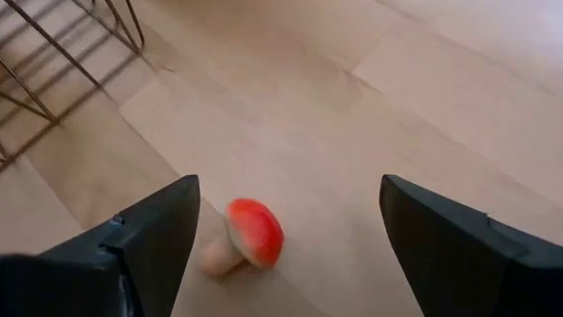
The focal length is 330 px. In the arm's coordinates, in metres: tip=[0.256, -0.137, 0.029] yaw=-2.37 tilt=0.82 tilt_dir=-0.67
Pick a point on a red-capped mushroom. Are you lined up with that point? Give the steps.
Red-capped mushroom: pixel (243, 236)
Going straight down, the gripper lands at: (297, 216)
Gap right in the image ≈ -0.019 m
Gap up in the image ≈ -0.011 m
Image right, in the arm's axes = (cos(yaw), sin(yaw)) = (cos(-2.37), sin(-2.37)) = (-0.717, -0.697)
Image up, in the arm's axes = (-sin(yaw), cos(yaw)) = (0.697, -0.717)
Move = gap right · image right + gap up · image up = -0.019 · (-0.717, -0.697) + (-0.011) · (0.697, -0.717) = (0.006, 0.021) m
New position = tip + move = (0.256, -0.137) + (0.006, 0.021) = (0.262, -0.116) m
Distance to move = √(0.006² + 0.021²) = 0.022 m
Lined up (within 0.02 m)? 0.022 ≥ 0.02, so no
